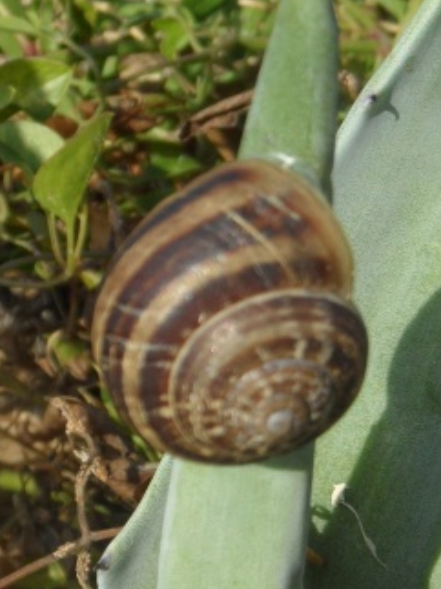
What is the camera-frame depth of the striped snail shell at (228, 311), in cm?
20.2
